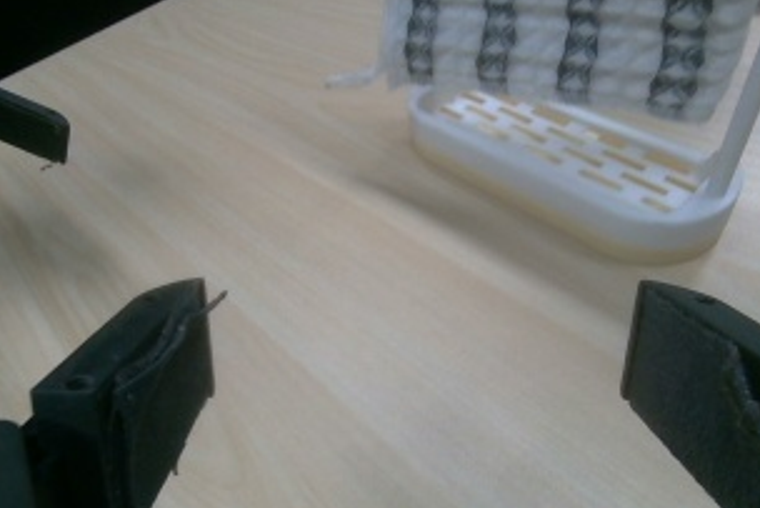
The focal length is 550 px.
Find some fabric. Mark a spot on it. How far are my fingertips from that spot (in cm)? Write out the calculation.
Where the fingertips would meet: at (409, 301), depth ≈ 11.2 cm
Fabric: at (591, 38), depth ≈ 19.8 cm
Ahead = object depth − fingertip depth = 19.8 − 11.2 = 8.6 cm
Right of the fingertips ≈ 7.3 cm
Down from the fingertips ≈ -9.1 cm
Distance = √(ahead² + right² + down²) = √(8.6² + 7.3² + (-9.1)²) = 14.5 cm
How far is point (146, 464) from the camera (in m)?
0.069
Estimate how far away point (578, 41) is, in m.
0.201
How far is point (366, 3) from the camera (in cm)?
43.9
